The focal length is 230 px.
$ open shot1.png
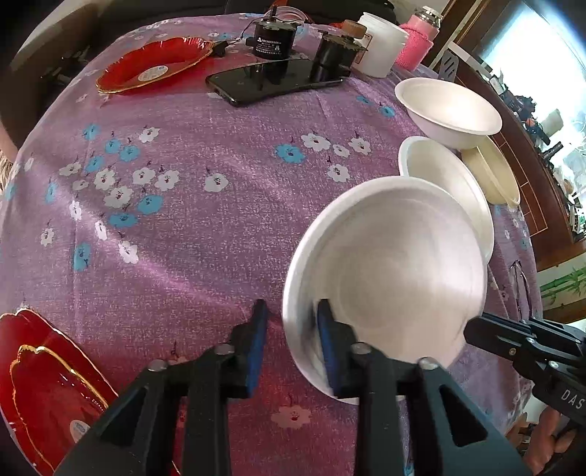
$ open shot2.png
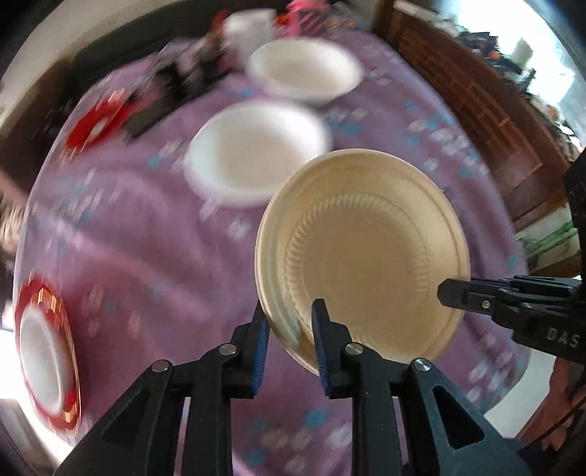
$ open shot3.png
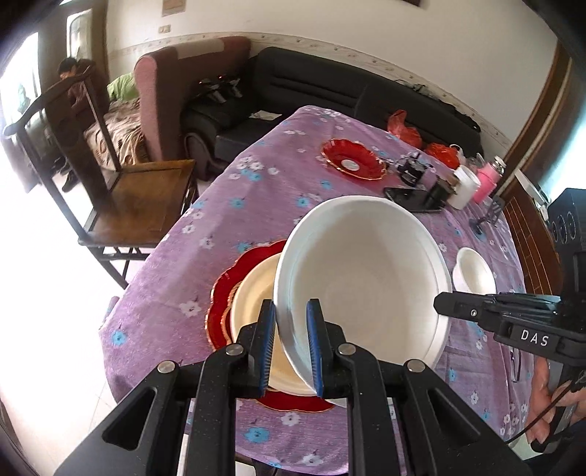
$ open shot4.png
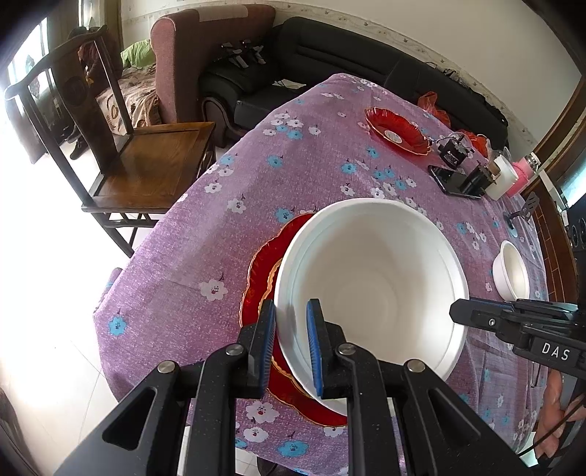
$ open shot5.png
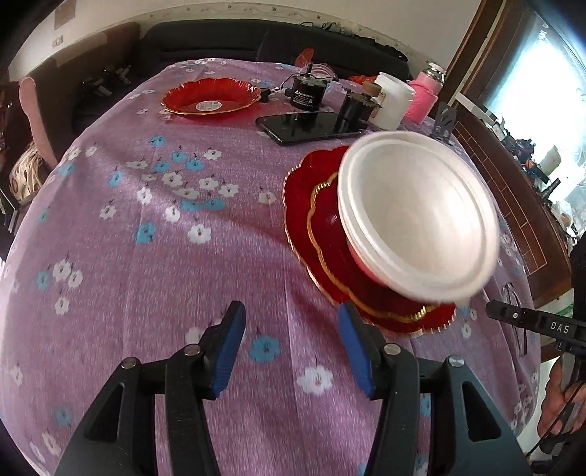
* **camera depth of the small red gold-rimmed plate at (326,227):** 189 mm
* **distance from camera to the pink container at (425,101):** 404 mm
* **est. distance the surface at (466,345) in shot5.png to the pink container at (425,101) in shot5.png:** 545 mm
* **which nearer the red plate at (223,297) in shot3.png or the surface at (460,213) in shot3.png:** the red plate at (223,297) in shot3.png
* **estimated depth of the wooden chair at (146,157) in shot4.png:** 612 mm
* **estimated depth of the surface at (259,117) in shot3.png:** 1294 mm
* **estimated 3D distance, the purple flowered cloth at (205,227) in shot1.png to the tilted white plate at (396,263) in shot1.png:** 130 mm
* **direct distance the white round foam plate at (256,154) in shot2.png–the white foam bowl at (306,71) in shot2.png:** 181 mm
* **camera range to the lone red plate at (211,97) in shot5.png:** 313 mm
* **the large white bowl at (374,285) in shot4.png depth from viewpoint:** 174 mm
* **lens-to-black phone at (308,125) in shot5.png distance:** 300 mm
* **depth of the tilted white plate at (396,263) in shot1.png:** 138 mm
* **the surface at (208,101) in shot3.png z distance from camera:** 1067 mm
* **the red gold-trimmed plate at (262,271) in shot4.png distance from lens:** 178 mm
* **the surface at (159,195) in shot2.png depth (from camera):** 219 mm
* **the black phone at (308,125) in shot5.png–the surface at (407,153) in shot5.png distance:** 183 mm
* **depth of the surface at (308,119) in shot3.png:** 599 mm
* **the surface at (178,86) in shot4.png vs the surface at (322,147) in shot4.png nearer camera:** the surface at (322,147) in shot4.png
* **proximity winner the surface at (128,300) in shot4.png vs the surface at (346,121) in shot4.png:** the surface at (128,300) in shot4.png
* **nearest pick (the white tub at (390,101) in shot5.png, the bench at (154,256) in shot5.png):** the bench
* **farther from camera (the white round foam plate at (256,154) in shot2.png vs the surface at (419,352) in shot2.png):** the white round foam plate at (256,154) in shot2.png
